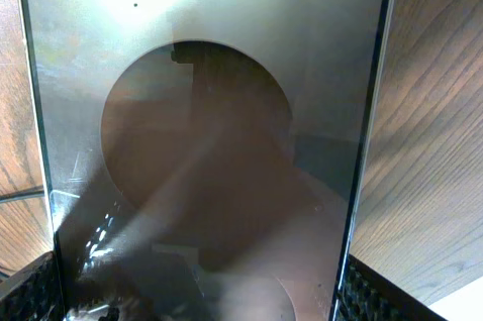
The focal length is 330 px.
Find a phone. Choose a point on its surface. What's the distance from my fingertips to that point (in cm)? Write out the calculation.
Where the fingertips would meet: at (203, 272), depth ≈ 9.5 cm
Phone: at (205, 71), depth ≈ 7.7 cm
Ahead = object depth - fingertip depth = 7.7 - 9.5 = -1.8 cm
Right of the fingertips ≈ 0.1 cm
Down from the fingertips ≈ -5.4 cm
Total distance = √(ahead² + right² + down²) = √((-1.8)² + 0.1² + (-5.4)²) = 5.7 cm
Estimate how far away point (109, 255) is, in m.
0.09
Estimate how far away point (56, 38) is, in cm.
7.5
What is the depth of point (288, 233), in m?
0.09
